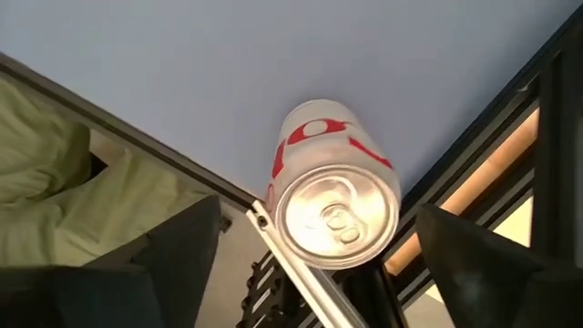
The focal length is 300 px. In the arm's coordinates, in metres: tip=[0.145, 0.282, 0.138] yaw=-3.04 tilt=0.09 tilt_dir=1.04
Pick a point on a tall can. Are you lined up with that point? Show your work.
Tall can: at (332, 199)
Going straight down, the gripper lands at: (321, 186)
Gap right in the image ~ 0.005 m
Gap up in the image ~ -0.006 m
Image right, in the arm's axes = (cos(yaw), sin(yaw)) = (cos(-3.04), sin(-3.04)) = (-0.995, -0.101)
Image up, in the arm's axes = (-sin(yaw), cos(yaw)) = (0.101, -0.995)
Move = gap right * image right + gap up * image up = 0.005 * (-0.995, -0.101) + (-0.006) * (0.101, -0.995) = (-0.006, 0.005) m
Goal = tip + move = (0.145, 0.282) + (-0.006, 0.005) = (0.139, 0.287) m
Length of the move = sqrt((-0.006)**2 + 0.005**2) = 0.008 m
Lined up (within 0.02 m)? 0.008 < 0.02, so yes
